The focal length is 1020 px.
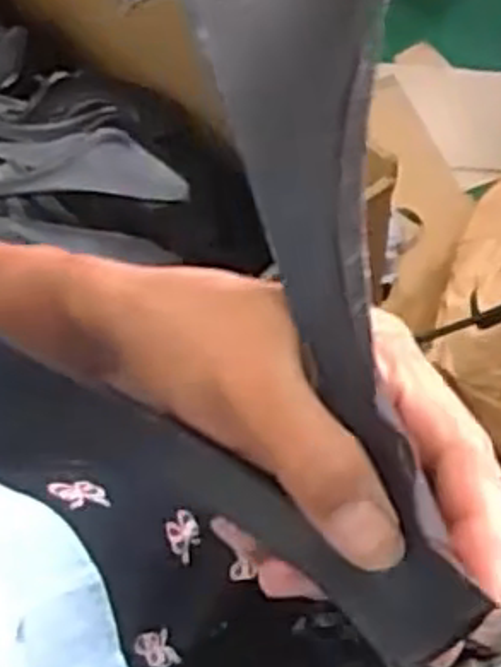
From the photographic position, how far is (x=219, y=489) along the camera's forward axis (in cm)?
26.2

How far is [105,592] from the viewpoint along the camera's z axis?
61.0cm

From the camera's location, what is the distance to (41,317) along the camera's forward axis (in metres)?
0.30

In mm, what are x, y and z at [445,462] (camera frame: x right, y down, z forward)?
(48, 32, 251)

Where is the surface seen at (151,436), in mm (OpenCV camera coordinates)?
(-26, 27, 265)

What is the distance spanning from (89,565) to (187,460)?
36.8cm

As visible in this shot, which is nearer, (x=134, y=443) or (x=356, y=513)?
(x=356, y=513)

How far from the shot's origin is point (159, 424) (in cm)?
26.5

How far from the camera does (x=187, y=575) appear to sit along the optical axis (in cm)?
66.3

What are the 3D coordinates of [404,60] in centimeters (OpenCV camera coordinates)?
(24.3, -42.9, 161.1)

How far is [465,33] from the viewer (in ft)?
5.58

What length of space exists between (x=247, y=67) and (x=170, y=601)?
0.44 m

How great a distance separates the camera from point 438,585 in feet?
0.79

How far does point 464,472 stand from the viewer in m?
0.25

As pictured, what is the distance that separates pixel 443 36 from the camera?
1.71 metres

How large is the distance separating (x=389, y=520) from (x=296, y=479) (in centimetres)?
2.4

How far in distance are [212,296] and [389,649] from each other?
0.10 meters

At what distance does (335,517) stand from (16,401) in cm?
9.4

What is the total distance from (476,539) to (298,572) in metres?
0.05

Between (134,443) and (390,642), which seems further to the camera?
(134,443)
